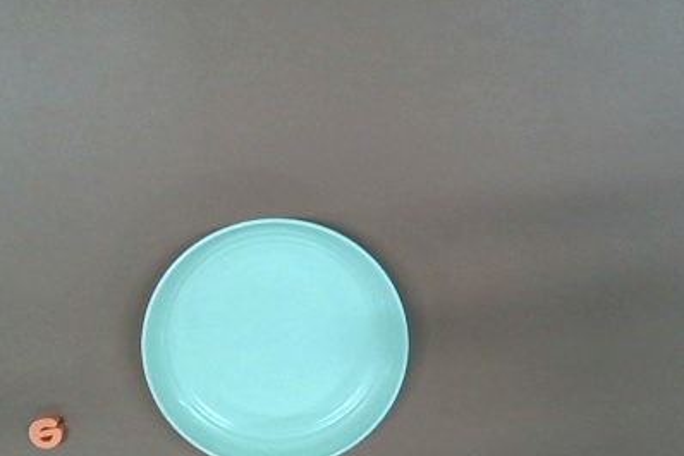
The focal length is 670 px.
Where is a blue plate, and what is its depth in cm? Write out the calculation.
Pixel: (275, 332)
Endpoints: (141, 345), (408, 345)
Apparent size = 408 - 141 = 267 px
True size ~ 19.9 cm
Depth = focal length * true size / apparent size = 670 * 19.9 / 267 = 49.9 cm
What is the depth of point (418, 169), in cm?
49.8
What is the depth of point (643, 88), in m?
0.493
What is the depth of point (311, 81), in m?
0.479
